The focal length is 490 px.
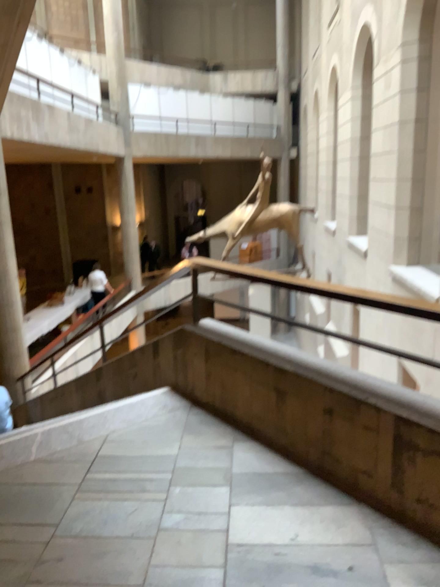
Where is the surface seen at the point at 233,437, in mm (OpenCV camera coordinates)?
(82, 845, 2758)

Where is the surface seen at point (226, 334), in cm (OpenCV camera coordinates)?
(5, 29, 303)

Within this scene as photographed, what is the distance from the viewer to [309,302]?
2.54 m

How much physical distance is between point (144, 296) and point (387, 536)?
100 inches

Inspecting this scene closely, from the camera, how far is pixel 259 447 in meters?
2.64

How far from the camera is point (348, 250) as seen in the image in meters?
2.34

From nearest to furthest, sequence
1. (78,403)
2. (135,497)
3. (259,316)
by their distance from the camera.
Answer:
(135,497), (259,316), (78,403)

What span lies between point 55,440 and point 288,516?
1.41 metres

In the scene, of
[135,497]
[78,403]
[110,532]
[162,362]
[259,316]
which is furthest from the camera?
[162,362]

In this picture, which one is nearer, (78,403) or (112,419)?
(112,419)

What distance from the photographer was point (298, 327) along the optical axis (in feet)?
8.72

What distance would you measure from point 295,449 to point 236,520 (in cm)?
61

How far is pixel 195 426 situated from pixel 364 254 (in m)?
1.42

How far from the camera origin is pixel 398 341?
2.16 metres

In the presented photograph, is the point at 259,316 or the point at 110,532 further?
the point at 259,316

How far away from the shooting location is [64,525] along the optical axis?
2.12 metres

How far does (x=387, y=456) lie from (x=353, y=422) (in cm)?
21

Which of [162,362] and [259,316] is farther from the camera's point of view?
[162,362]

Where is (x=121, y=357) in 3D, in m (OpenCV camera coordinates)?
(-0.87, 0.63, 4.39)

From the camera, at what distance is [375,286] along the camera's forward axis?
2.16 m

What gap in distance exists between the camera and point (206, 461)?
8.28 ft

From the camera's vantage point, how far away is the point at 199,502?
7.26ft

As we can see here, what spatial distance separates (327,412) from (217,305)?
1112 millimetres
